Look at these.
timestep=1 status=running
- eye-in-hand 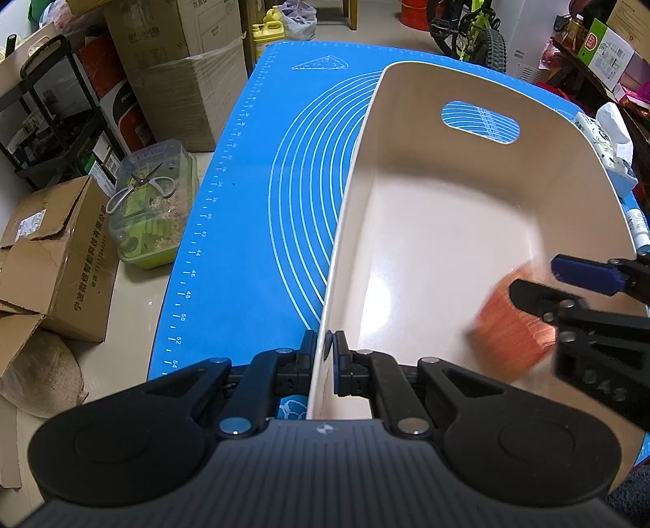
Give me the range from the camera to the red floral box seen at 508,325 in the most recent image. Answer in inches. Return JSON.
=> {"answer_in": 7.2}
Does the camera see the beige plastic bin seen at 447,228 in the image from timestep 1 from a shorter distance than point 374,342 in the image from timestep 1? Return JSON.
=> {"answer": false}
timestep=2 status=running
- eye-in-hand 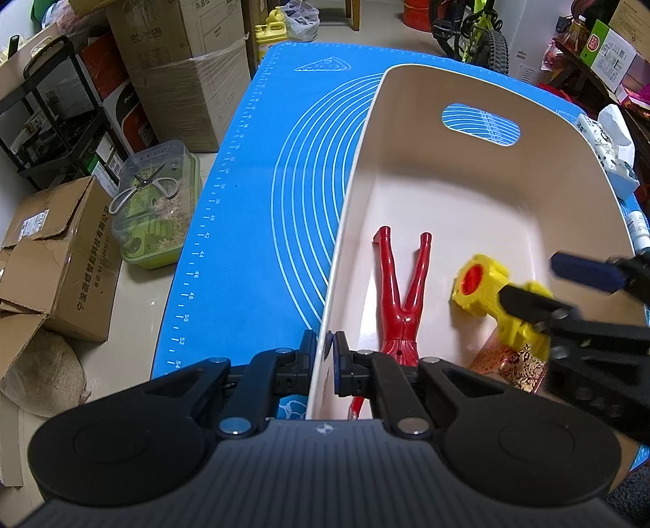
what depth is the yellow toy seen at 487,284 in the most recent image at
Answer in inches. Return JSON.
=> {"answer_in": 7.6}
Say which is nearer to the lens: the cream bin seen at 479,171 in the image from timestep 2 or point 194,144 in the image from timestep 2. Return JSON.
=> {"answer": "cream bin seen at 479,171 in the image from timestep 2"}
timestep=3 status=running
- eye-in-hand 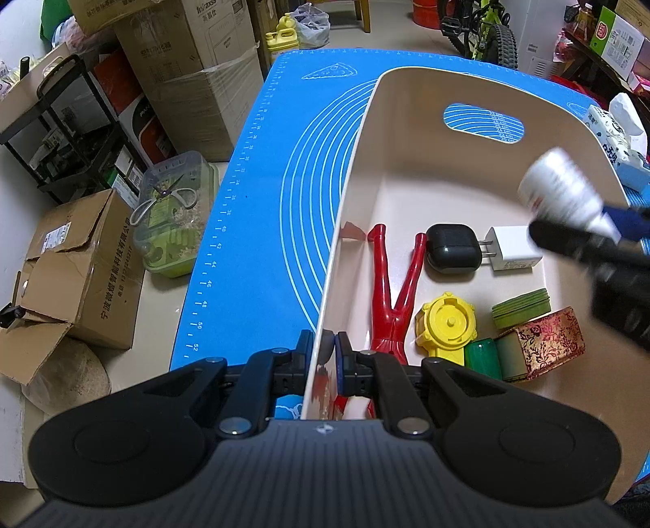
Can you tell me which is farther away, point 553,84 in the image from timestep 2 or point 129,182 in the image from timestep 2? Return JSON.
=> {"answer": "point 553,84 in the image from timestep 2"}
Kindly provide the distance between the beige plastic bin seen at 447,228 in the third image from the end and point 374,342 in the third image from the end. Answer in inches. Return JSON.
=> {"answer_in": 5.2}
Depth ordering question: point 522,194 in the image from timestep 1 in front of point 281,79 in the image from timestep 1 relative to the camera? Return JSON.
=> {"answer": true}
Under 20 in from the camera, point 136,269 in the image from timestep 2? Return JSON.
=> {"answer": false}
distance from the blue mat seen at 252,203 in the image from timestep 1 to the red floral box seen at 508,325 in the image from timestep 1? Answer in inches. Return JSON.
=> {"answer_in": 9.5}
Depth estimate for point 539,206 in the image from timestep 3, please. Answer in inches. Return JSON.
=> {"answer_in": 5.3}
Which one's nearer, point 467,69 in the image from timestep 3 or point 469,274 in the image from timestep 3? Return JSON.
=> {"answer": "point 469,274 in the image from timestep 3"}
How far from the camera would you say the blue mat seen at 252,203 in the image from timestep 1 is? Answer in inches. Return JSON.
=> {"answer_in": 11.0}
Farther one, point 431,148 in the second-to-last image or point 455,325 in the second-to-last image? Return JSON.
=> {"answer": "point 431,148 in the second-to-last image"}
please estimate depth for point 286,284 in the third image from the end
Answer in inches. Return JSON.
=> {"answer_in": 9.6}
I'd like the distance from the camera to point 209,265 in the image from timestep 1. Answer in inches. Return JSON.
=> {"answer_in": 9.8}
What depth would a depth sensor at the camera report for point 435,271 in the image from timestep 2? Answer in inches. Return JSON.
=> {"answer_in": 9.9}
